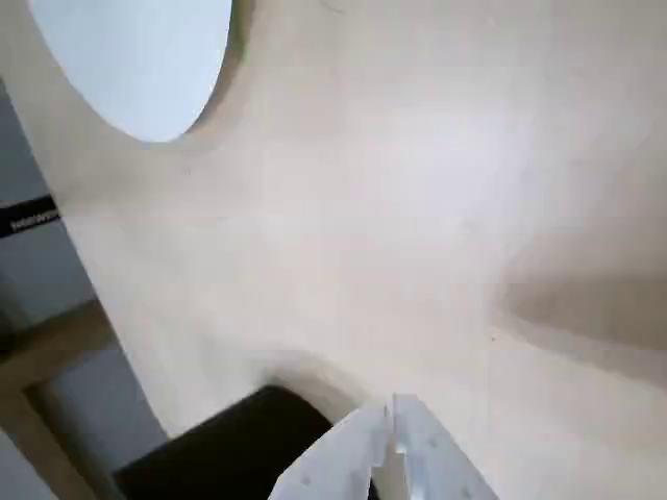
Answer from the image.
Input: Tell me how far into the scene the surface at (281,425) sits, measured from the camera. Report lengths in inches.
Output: The surface at (281,425) sits about 5.3 in away.
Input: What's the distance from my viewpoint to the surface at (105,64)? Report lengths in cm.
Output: The surface at (105,64) sits about 11.1 cm away.
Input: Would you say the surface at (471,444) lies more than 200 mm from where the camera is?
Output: no
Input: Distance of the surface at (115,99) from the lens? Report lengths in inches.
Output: Its depth is about 4.5 in.
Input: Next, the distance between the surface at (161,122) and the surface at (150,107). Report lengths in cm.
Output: Looks like 0.5 cm.
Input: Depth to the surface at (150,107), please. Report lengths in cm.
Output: It's about 10.6 cm away.
